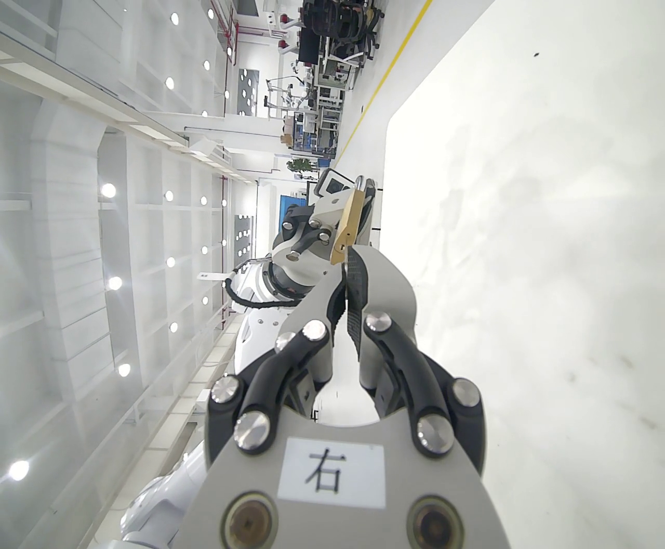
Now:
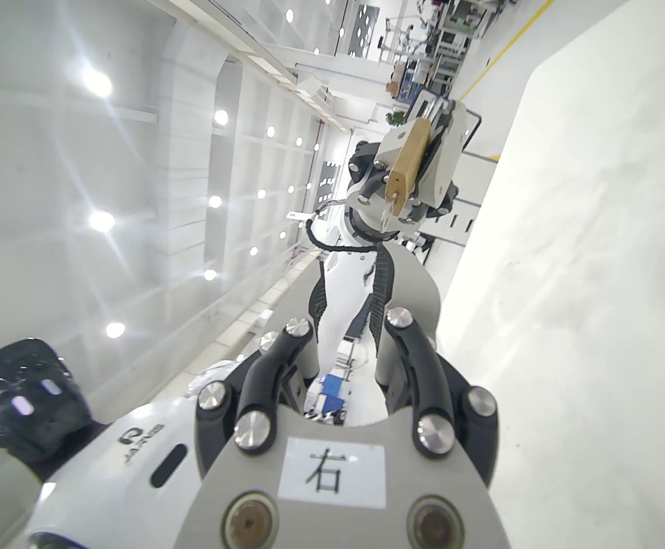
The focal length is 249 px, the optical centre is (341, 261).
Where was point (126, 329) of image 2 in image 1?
[32, 465]
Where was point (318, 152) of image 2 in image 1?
[227, 207]
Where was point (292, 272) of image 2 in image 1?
[225, 338]
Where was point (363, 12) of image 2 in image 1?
[244, 75]
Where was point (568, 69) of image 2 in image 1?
[409, 122]
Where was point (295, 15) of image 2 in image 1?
[176, 82]
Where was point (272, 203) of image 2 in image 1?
[185, 269]
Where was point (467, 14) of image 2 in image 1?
[336, 71]
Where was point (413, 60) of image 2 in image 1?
[300, 113]
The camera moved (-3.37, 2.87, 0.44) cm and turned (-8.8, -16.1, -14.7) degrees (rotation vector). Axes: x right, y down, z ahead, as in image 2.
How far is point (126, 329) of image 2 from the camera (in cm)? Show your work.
Match in image 1: (32, 465)
Lens distortion: too large to triangulate
Estimated depth ≈ 423.1 cm
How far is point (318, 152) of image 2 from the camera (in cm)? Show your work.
Match in image 1: (227, 207)
Lens distortion: small
Corrected for the turn = (227, 207) rotated by (8.8, 16.1, 14.7) degrees = (321, 153)
Shift in x = 321 - 318 = 3 px, too small to triangulate
Estimated depth ≈ 731.0 cm
